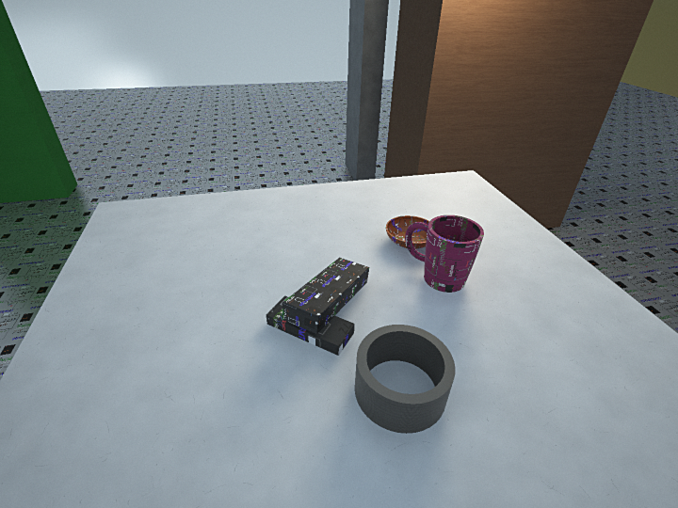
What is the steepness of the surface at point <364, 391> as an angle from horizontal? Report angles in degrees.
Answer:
90°
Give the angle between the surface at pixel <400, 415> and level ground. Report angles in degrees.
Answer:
90°
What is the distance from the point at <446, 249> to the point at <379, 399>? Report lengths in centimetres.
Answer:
22 cm
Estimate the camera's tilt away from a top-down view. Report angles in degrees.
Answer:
54°
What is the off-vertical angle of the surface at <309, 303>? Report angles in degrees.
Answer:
80°
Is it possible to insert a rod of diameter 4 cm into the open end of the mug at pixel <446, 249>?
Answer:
yes
